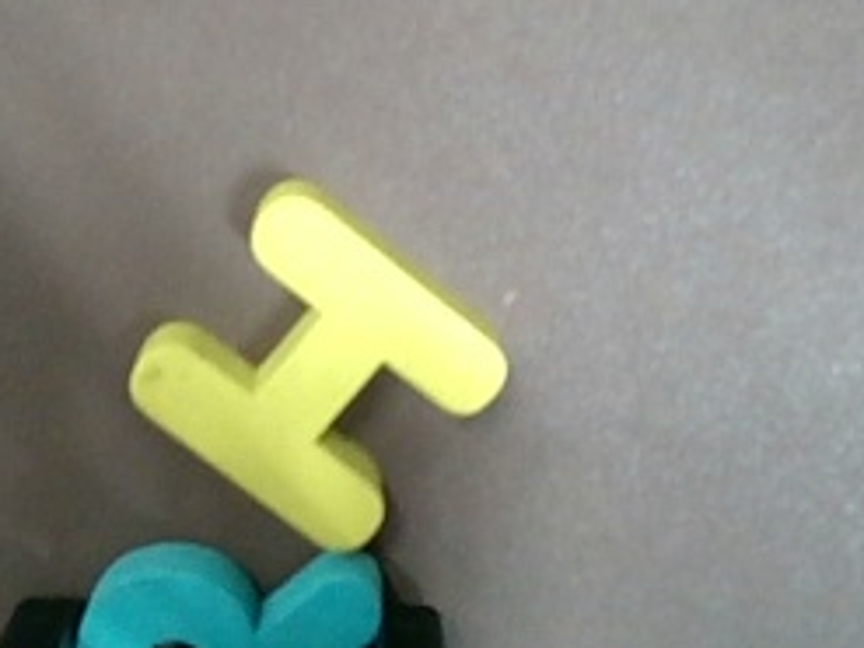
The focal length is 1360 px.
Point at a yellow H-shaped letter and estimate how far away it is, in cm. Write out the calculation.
Position in the image: (257, 425)
Opposite edges: (234, 477), (404, 264)
Span in the image = √((404 - 234)² + (477 - 264)²) = 273 px
True span ≈ 2.9 cm
Distance from the camera = focal length · true span / span in the image = 1360 · 2.9 / 273 = 14.4 cm
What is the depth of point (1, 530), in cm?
15.4
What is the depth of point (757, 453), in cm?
15.5
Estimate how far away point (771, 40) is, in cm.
14.6
